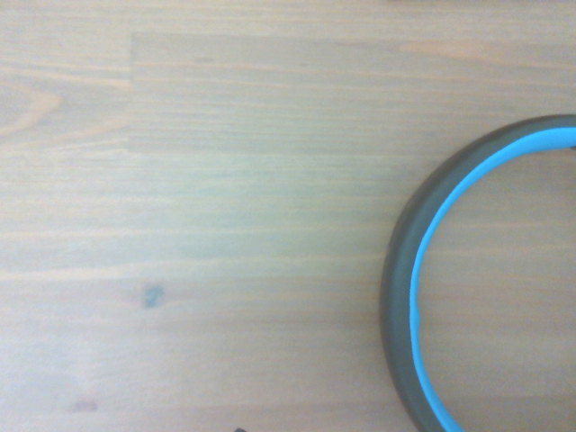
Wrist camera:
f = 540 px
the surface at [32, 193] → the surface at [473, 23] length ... 7.7 inches.
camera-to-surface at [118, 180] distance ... 8.5 inches.
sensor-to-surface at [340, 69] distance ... 9.1 inches.
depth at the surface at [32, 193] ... 8.3 inches.
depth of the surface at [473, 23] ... 9.4 inches.
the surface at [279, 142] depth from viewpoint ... 8.8 inches.
